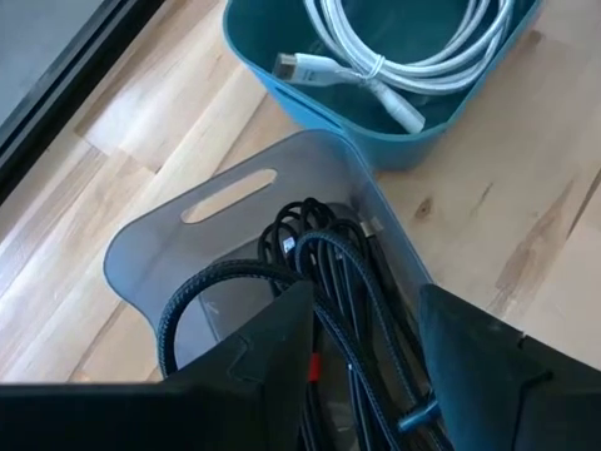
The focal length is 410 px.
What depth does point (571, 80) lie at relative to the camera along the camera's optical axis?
26.2 cm

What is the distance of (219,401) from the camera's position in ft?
0.144

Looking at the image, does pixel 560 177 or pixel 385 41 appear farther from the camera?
pixel 385 41

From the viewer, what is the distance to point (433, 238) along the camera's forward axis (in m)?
0.256

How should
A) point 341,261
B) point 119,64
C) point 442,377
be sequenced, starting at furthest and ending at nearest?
point 119,64 → point 341,261 → point 442,377

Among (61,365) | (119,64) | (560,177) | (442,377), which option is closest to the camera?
(442,377)

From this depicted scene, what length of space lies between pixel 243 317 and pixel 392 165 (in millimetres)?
137

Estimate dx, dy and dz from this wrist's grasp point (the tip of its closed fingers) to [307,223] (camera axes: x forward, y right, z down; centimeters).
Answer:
(13.2, -1.3, -2.1)

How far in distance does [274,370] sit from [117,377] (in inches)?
10.06

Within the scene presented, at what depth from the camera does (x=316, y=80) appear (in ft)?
0.828

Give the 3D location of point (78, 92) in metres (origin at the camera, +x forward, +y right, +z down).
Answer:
(0.339, -0.178, -0.107)

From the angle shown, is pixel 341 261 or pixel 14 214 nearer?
pixel 341 261

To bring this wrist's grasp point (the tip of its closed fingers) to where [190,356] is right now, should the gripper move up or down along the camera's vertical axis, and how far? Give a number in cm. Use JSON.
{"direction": "down", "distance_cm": 6.5}

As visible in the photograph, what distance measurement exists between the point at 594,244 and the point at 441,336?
211 millimetres

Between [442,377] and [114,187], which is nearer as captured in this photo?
[442,377]

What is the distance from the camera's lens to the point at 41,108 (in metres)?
0.327

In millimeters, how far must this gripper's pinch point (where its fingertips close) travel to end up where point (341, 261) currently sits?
106

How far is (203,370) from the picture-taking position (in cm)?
6.3

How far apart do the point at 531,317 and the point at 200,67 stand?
0.299 metres

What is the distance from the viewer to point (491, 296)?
9.45 inches

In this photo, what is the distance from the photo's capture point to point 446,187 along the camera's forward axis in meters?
0.263

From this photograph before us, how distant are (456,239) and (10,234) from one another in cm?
33.0

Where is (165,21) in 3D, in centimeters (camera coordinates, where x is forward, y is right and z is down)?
(34.8, -11.2, -17.1)

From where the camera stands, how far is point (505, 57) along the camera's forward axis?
0.906 feet

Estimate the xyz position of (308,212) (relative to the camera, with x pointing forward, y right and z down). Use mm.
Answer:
(244, 5, -8)

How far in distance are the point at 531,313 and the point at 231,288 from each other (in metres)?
0.189

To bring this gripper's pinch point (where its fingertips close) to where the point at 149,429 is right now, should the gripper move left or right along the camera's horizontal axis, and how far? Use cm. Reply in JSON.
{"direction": "left", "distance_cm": 3.2}
